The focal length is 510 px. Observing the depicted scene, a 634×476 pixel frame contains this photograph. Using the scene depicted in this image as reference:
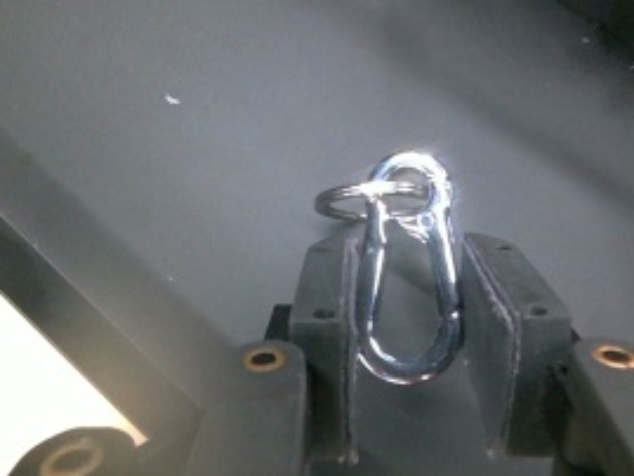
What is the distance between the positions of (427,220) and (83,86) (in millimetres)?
110

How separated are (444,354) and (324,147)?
6.9 centimetres

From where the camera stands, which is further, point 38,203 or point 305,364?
point 38,203

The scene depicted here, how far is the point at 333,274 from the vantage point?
8.8 centimetres

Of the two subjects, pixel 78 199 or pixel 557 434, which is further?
pixel 78 199

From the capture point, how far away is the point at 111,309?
0.14 meters

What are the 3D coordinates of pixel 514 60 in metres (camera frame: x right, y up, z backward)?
(0.056, 0.050, -0.139)

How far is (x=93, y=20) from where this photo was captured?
6.29 inches

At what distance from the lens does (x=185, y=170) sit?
5.77 inches

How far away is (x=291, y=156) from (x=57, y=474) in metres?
0.10

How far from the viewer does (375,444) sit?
12.6cm

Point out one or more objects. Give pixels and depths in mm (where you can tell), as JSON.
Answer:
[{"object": "small ring", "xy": [352, 201]}, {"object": "silver carabiner clip", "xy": [408, 281], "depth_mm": 116}]

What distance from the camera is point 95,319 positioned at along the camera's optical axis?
0.14 metres

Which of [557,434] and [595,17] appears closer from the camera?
[557,434]

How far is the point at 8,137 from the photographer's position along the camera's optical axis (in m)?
0.16

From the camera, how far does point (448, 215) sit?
11.1 cm

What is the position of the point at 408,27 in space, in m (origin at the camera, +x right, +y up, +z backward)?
(0.027, 0.060, -0.145)

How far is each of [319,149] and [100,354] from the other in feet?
0.26
